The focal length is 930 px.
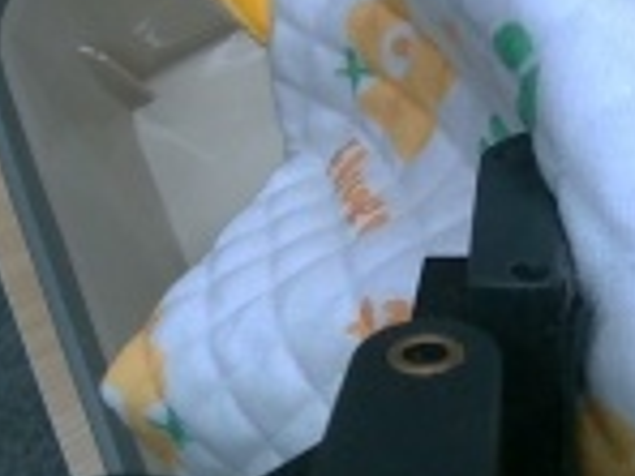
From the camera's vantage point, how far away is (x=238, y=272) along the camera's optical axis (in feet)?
0.468

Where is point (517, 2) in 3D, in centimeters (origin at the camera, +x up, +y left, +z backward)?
(2.4, -2.0, -9.1)

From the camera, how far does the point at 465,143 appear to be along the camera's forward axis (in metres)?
0.123

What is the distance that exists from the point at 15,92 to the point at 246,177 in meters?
0.087

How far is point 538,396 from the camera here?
3.10 inches

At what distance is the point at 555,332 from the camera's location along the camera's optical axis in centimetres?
7.7

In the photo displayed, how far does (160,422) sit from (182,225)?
8.89 inches

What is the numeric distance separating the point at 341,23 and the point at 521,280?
0.274ft

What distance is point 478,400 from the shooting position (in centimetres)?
6.7

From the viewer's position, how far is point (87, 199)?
310 mm

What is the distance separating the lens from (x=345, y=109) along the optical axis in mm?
151

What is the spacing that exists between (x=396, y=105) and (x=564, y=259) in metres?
0.062

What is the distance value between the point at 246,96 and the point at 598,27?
28.8 cm

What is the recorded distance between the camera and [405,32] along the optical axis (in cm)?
13.3

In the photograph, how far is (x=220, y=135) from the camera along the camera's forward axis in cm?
36.6

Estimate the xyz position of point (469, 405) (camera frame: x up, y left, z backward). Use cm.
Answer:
(-1.2, -1.1, -6.6)

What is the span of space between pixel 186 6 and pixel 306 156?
212mm

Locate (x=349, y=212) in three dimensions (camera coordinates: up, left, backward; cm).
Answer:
(0.4, -0.5, -13.6)

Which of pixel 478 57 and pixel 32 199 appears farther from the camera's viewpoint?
pixel 32 199
